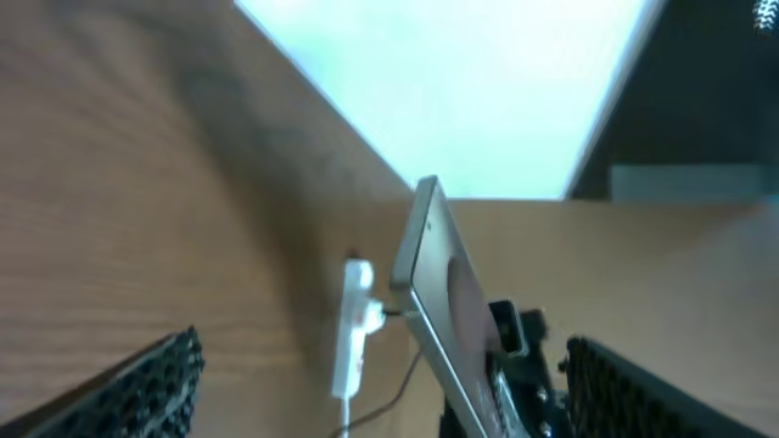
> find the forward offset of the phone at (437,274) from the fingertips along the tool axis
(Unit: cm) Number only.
6.1
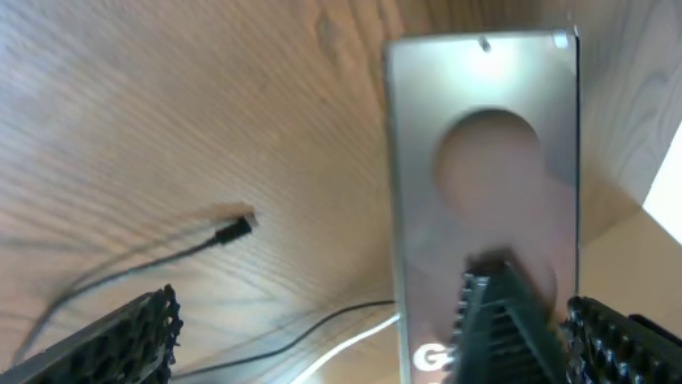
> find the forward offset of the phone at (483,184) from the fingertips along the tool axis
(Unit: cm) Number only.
7.0
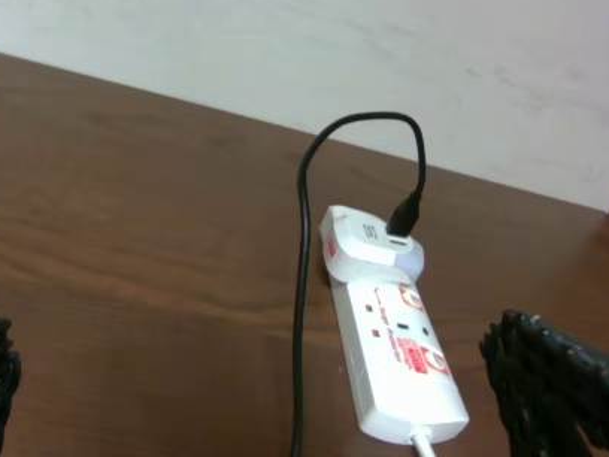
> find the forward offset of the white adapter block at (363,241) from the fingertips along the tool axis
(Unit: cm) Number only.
22.9
